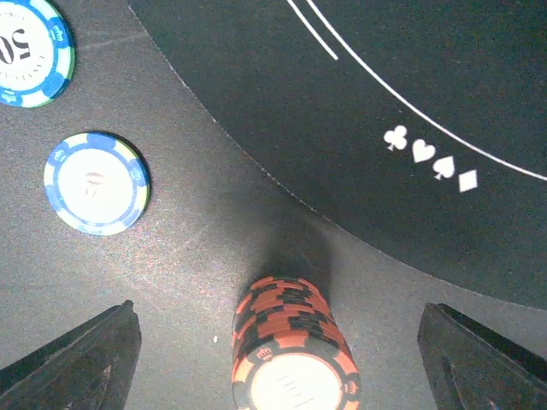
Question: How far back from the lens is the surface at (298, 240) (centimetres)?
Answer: 13.5 centimetres.

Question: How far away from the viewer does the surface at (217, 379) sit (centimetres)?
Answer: 15.1 centimetres.

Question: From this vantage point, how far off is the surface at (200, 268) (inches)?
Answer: 5.4 inches.

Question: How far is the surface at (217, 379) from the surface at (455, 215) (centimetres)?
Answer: 12.3 centimetres.

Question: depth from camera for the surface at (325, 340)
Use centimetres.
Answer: 10.2 centimetres.

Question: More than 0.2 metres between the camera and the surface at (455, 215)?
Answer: Nope.

